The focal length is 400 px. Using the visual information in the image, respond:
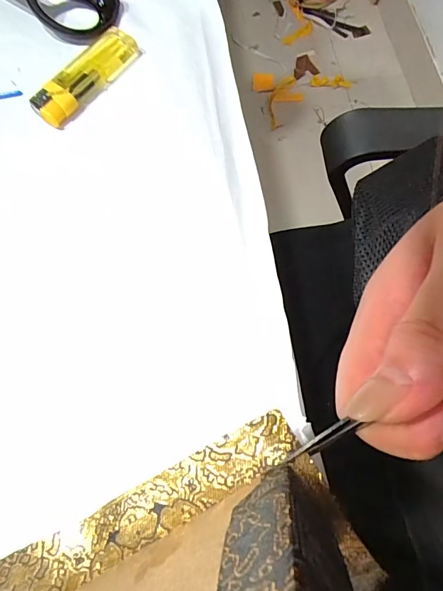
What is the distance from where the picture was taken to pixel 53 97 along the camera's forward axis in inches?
9.03

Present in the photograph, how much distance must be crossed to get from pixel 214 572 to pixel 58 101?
24.3 cm

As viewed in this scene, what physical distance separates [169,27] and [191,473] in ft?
0.926

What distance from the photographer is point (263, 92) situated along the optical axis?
3.819 feet

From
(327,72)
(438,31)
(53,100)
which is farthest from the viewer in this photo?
(327,72)

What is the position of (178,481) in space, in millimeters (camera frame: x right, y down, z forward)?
(-15, 63, 134)

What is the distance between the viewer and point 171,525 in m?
0.133

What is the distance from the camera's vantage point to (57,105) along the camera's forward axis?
0.754 feet

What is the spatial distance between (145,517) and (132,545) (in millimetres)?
10

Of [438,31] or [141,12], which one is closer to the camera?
[141,12]

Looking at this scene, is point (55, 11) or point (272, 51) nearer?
point (55, 11)

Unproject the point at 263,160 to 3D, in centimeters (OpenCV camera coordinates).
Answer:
(12.0, -38.3, 112.5)

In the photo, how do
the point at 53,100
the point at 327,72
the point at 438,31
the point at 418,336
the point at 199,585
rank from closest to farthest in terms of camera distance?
the point at 199,585 → the point at 418,336 → the point at 53,100 → the point at 438,31 → the point at 327,72

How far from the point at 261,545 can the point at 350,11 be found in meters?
1.506

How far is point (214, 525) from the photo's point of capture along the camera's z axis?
0.115 meters

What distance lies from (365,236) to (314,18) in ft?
4.261

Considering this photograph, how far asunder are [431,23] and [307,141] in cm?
38.6

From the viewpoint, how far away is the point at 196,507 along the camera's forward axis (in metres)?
0.132

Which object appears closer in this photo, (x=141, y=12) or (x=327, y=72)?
(x=141, y=12)

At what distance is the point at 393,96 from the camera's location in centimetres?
124.0

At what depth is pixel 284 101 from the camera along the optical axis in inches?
44.95

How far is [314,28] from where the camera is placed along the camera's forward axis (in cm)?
123.9

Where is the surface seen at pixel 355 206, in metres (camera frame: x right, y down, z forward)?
(0.096, -0.064, 0.284)
